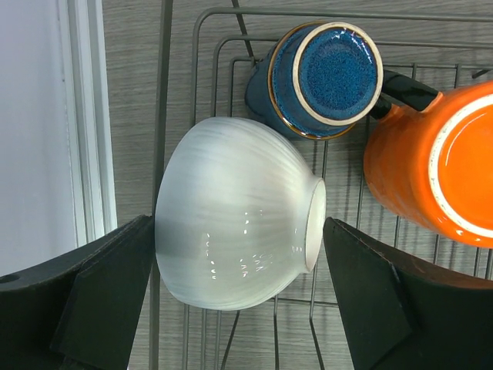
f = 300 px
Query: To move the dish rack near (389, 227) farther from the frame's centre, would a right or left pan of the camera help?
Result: left
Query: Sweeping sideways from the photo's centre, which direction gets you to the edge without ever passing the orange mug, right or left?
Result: left
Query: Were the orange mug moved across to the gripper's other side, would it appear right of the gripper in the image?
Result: no
